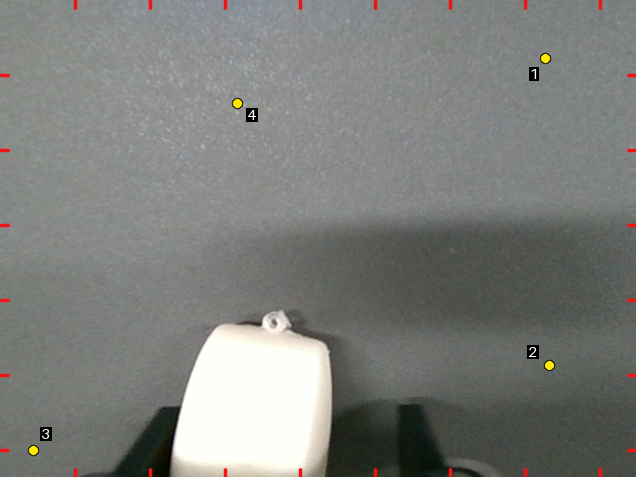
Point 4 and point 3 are 12.5 centimetres apart.
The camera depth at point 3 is 16.8 centimetres.
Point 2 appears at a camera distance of 15.1 centimetres.
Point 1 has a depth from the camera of 14.2 centimetres.
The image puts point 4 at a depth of 15.1 centimetres.
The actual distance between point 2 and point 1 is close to 8.5 centimetres.
